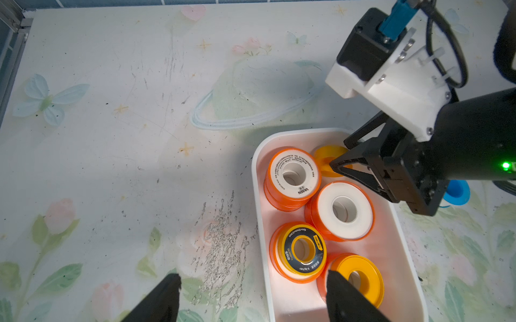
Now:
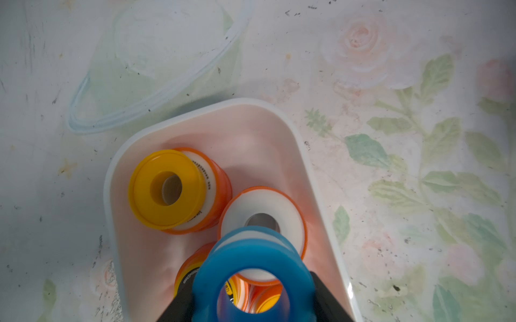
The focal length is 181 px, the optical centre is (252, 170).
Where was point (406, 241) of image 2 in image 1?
[425, 246]
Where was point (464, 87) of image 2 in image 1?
hidden
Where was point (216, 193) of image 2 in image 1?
[316, 181]
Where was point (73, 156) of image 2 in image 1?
[192, 142]
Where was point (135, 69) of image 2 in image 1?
[245, 96]
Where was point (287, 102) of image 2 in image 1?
hidden
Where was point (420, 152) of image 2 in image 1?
hidden
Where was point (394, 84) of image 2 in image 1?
hidden
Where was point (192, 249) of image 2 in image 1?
[276, 224]
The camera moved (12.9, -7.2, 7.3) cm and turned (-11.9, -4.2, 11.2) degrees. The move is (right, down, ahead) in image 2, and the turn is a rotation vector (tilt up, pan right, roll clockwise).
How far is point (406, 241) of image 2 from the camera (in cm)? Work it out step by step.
Same point in image 1: (425, 246)
Lens distortion: small, but non-square pixels can throw off triangulation
Estimated depth ≈ 18.8 cm
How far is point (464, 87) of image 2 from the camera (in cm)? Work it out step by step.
Same point in image 1: hidden, so can't triangulate
Estimated depth ≈ 20.3 cm
